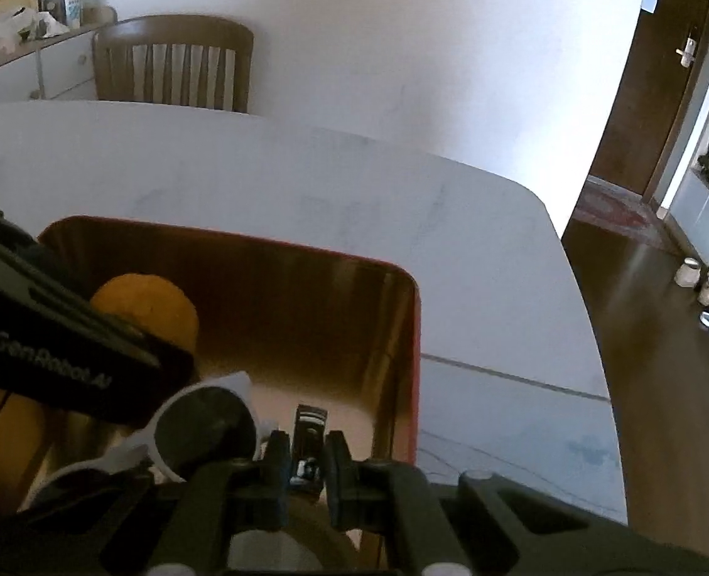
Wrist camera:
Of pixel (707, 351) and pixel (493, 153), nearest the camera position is pixel (493, 153).
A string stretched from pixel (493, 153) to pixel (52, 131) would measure 97.2 cm.
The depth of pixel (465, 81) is 100.8 cm.
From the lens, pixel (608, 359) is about 140.1 cm away.
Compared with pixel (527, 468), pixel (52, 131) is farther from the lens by 22.4 cm.
